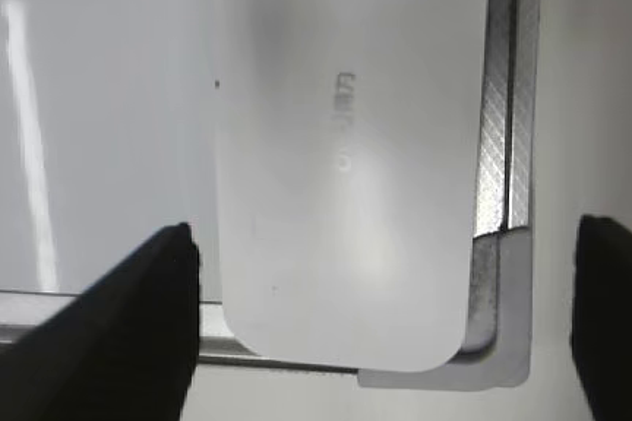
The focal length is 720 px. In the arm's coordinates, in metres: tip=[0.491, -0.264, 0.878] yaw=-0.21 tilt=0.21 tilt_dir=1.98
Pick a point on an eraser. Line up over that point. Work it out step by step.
Eraser: at (350, 79)
Going straight down, the gripper lands at: (404, 173)
Error right in the picture ≈ -0.013 m
Error up in the picture ≈ 0.022 m
Picture right, in the arm's axes = (cos(yaw), sin(yaw)) = (cos(-0.21), sin(-0.21)) = (0.978, -0.208)
Picture up, in the arm's axes = (-sin(yaw), cos(yaw)) = (0.208, 0.978)
Move = error right * picture right + error up * picture up = -0.013 * (0.978, -0.208) + 0.022 * (0.208, 0.978) = (-0.008, 0.024) m
Target = tip + move = (0.491, -0.264) + (-0.008, 0.024) = (0.483, -0.240) m
Distance to move = sqrt((-0.008)^2 + 0.024^2) = 0.025 m
Already lined up (within 0.02 m)? 0.025 >= 0.02, so no
